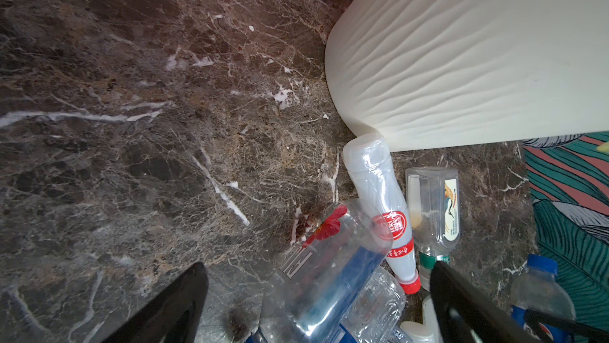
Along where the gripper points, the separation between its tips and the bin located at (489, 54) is 10.3 cm.
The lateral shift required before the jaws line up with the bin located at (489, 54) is 11.8 cm to the right.
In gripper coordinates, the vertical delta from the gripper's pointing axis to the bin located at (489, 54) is 7.0 cm up.
